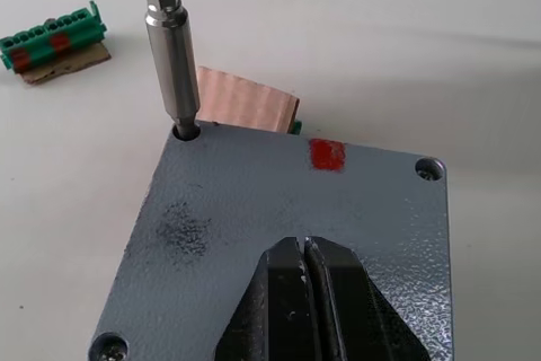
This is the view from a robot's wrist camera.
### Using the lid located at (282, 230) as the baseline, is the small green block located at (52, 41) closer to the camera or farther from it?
farther

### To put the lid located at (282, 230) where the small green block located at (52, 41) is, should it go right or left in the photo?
left

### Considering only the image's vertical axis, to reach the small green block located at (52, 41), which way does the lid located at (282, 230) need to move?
up

